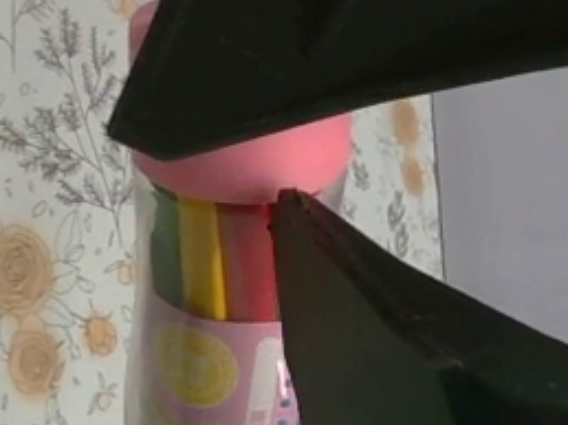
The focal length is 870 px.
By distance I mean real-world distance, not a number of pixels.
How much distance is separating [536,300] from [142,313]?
0.522 m

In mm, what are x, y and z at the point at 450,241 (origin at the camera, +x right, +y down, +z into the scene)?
(123, 19, 702)

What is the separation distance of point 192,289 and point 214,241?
0.038ft

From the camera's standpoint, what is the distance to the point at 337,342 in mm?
112

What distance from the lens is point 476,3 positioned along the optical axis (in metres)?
0.122

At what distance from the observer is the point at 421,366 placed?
82 mm

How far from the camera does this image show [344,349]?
109 mm

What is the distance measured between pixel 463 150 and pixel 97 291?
14.92 inches

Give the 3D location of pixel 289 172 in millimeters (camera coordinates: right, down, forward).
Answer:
(1, -7, 156)

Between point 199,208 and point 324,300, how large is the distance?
0.049m

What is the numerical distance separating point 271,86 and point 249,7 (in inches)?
0.54

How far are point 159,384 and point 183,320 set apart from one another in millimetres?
18

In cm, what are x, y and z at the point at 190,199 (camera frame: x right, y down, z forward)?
(-1.7, -0.2, 16.0)

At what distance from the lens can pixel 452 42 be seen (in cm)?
12.7

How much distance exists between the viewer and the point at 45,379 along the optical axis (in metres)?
0.383

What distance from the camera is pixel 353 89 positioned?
0.435ft

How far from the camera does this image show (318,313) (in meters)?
0.122

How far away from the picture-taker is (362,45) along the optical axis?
5.04 inches
